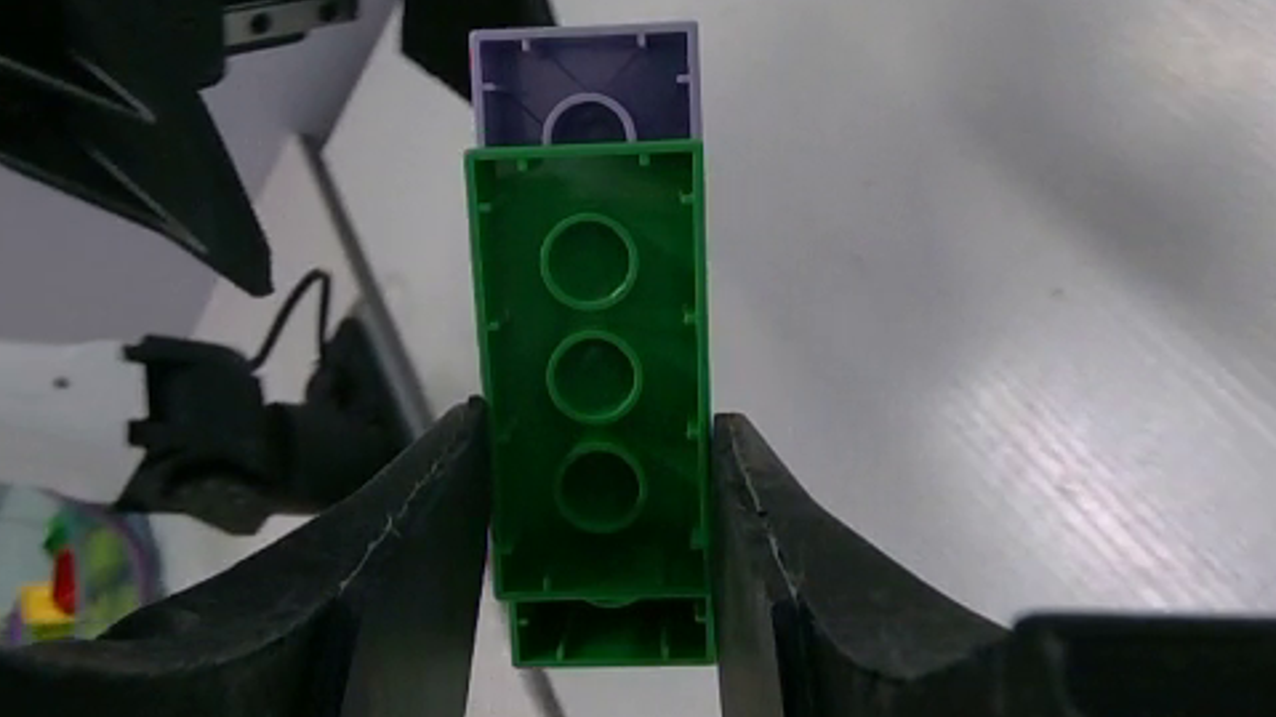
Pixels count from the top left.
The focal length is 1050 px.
the green lego located at <584, 230> physical width: 30 mm.
the green lego located at <584, 230> measured length: 73 mm.
